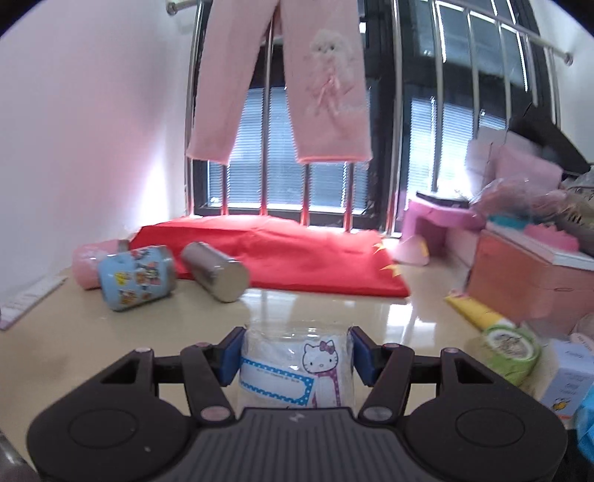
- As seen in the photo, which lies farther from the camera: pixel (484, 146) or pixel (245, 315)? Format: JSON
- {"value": "pixel (484, 146)"}
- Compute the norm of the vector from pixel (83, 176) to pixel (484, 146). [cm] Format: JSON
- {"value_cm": 103.3}
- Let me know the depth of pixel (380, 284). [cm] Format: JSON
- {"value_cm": 46.1}
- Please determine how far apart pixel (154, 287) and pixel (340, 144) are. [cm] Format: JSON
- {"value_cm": 53.9}
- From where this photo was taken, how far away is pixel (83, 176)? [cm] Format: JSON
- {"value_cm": 51.8}
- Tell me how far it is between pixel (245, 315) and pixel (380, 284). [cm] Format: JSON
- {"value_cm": 23.3}
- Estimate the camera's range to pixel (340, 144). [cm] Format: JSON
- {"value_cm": 64.1}
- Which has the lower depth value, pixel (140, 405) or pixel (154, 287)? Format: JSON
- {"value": "pixel (140, 405)"}
